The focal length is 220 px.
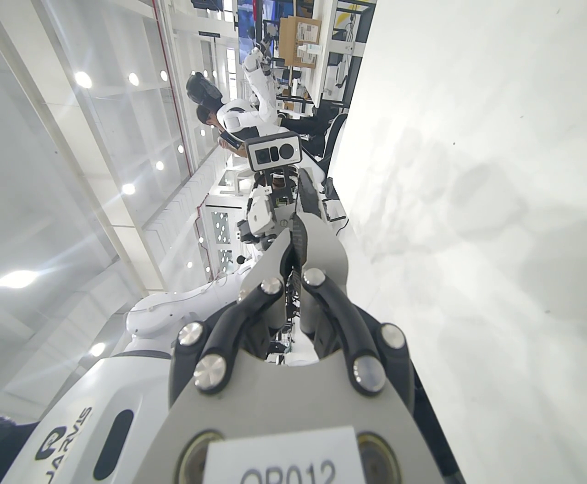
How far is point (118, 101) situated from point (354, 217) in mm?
5083

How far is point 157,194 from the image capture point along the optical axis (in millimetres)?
4655

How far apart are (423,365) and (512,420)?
7.5cm

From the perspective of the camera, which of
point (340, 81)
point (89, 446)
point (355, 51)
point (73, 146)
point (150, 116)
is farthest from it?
point (150, 116)

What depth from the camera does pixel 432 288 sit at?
0.199 m

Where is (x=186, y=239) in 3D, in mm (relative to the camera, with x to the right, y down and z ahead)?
(-2992, 220, 5596)

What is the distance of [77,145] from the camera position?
303.1 cm

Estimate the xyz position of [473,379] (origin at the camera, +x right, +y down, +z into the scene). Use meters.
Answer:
(0.132, 0.111, 0.154)

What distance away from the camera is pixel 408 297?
0.230 m

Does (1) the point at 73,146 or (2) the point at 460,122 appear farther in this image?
(1) the point at 73,146

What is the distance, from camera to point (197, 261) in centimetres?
613.3

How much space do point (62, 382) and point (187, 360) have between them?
5221 mm

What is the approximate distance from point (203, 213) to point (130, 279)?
2.371 m

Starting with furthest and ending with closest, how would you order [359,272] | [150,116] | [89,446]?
[150,116] > [359,272] > [89,446]

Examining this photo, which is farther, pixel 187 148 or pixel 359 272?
pixel 187 148

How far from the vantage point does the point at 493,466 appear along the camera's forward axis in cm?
13.5

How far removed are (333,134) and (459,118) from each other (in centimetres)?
166.1

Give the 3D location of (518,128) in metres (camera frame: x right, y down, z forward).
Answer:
(0.148, -0.069, 0.138)

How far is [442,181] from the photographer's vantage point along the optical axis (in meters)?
0.198

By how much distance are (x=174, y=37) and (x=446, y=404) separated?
6.531 metres

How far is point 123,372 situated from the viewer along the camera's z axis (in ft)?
1.181

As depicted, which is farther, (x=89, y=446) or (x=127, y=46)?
(x=127, y=46)

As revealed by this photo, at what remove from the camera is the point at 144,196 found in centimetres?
431.9
